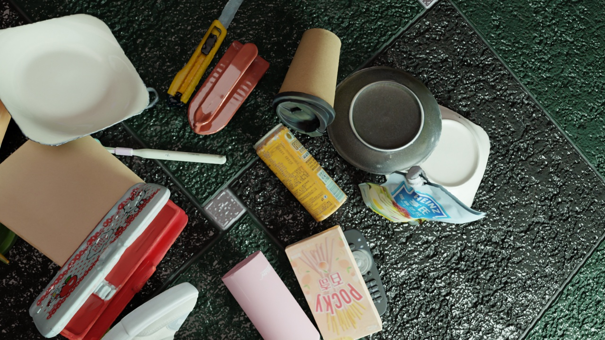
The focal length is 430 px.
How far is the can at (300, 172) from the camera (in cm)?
62.7
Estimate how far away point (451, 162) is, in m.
0.674
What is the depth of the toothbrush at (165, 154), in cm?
61.0
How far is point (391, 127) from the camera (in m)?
0.650
